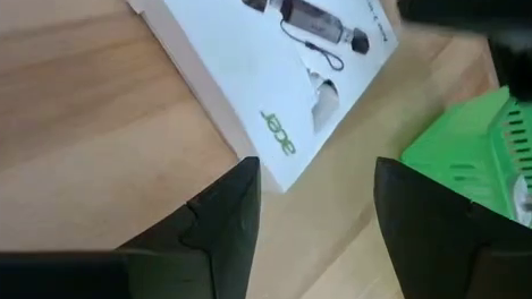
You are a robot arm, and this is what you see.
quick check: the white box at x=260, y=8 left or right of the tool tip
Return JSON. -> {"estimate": "left"}
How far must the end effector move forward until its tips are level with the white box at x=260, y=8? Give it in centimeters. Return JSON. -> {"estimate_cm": 4.2}
